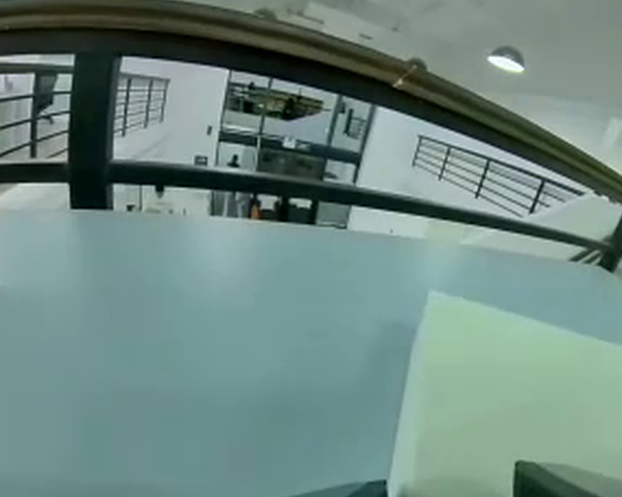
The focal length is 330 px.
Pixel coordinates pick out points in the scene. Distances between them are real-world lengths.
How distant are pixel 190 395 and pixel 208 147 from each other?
668.9 cm

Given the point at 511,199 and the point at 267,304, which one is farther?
the point at 511,199

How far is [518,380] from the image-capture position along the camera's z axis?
0.126 m

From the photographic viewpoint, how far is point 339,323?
0.829 ft

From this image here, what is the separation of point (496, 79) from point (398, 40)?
1984 millimetres

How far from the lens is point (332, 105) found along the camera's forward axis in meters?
6.662

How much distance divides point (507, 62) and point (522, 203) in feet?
6.655

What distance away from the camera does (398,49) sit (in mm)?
5781

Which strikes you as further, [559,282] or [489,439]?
[559,282]

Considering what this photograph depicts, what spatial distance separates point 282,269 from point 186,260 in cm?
8.7

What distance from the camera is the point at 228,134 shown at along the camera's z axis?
6388 millimetres

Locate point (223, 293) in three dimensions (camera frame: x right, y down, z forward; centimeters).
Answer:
(-6.9, 3.4, 27.7)

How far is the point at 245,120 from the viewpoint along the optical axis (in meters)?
6.402

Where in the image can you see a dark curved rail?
[199, 33]

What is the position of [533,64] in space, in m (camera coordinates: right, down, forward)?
(2.919, -2.915, 3.897)

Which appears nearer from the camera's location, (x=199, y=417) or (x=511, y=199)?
(x=199, y=417)

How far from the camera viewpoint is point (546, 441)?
0.097m

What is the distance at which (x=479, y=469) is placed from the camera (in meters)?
0.096
